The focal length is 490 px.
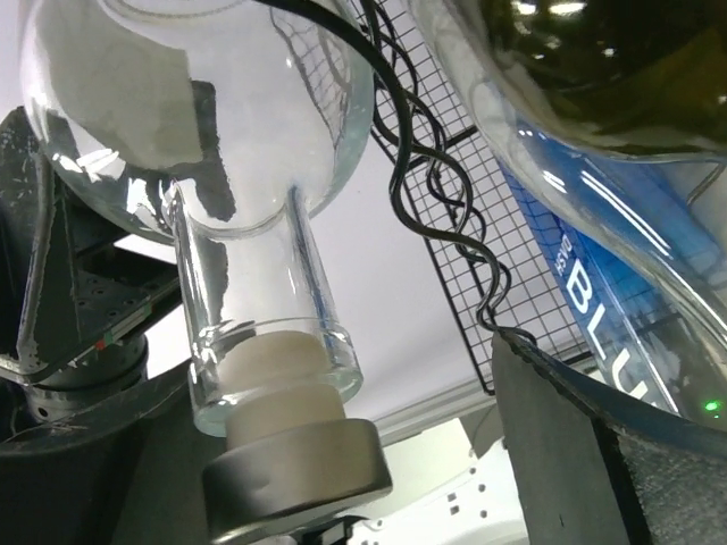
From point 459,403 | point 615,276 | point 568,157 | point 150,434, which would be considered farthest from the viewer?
point 459,403

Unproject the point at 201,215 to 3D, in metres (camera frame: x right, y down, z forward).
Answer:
(-0.035, -0.013, 0.109)

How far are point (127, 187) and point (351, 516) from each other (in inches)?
16.34

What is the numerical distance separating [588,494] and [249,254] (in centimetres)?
7.9

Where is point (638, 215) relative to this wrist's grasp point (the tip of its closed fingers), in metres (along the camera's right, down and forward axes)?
(0.090, -0.048, 0.015)

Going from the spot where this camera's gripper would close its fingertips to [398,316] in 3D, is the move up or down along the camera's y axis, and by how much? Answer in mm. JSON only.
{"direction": "down", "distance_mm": 30}

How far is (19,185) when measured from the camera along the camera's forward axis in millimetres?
152

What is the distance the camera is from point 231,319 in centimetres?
9.9

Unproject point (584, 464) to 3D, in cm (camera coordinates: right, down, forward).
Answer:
(3.9, 3.4, 8.4)

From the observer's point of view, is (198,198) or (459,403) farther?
(459,403)

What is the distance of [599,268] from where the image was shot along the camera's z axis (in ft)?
0.718

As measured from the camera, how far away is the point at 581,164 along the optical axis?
17.8 centimetres

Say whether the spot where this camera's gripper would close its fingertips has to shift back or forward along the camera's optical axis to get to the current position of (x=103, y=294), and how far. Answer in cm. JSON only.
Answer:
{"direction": "forward", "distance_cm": 5.9}

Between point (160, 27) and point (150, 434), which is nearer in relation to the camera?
point (150, 434)

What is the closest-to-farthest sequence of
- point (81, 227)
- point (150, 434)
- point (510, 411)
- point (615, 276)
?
point (150, 434) → point (510, 411) → point (615, 276) → point (81, 227)

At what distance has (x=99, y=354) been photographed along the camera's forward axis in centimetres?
23.1

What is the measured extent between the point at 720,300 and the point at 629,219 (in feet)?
0.123

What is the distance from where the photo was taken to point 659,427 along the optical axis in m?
0.075

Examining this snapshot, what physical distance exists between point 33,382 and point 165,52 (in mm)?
121

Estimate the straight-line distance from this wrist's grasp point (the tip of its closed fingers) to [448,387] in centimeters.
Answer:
64.7

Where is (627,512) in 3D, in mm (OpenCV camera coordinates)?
(38, 35, 69)

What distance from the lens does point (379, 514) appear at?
433 mm

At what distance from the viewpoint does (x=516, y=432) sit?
0.407 feet

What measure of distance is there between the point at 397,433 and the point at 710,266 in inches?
26.93

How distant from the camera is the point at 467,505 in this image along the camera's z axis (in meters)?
0.372
